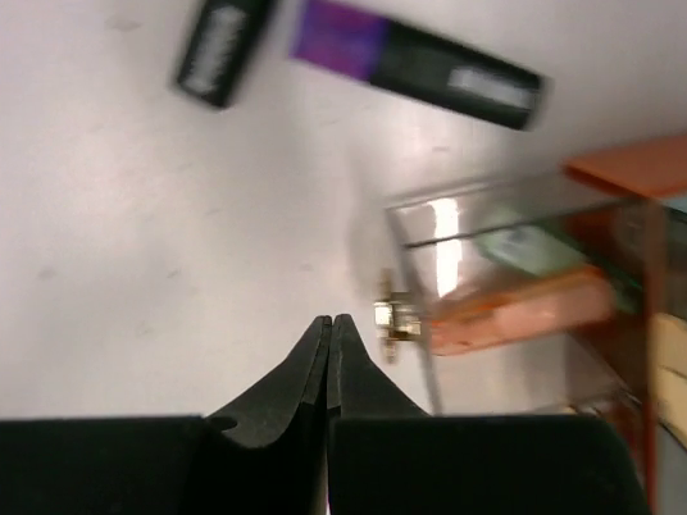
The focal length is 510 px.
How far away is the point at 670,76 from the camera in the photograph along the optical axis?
0.699 feet

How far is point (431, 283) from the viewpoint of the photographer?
24.5cm

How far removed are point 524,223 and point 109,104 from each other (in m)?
0.192

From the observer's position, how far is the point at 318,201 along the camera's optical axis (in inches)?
9.12

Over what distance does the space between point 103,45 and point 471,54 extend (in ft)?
0.491

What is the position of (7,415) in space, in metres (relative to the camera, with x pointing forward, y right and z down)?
(0.270, -0.180, 0.085)

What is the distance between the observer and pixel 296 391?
9.0 centimetres

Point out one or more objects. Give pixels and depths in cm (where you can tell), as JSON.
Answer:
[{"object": "clear drawer", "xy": [504, 272]}, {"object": "desk", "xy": [107, 208], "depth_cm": 23.2}]

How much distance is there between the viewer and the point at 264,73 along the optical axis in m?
0.213

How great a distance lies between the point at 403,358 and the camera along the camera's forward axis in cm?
25.9

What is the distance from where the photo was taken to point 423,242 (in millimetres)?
238

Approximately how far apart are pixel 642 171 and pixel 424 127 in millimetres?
87

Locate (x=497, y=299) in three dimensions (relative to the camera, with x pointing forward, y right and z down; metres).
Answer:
(0.221, 0.068, 0.018)

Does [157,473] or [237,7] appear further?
[237,7]

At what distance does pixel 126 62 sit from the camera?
211 millimetres

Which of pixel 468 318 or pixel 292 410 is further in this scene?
pixel 468 318

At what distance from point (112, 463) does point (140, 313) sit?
23.4 cm
